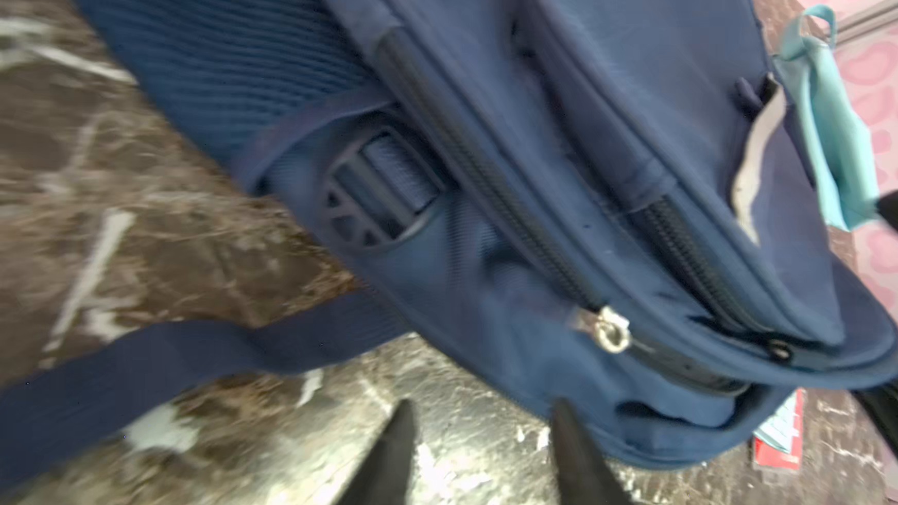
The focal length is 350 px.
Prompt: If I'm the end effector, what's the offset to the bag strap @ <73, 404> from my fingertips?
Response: 0.112m left / 0.003m up / 0.004m forward.

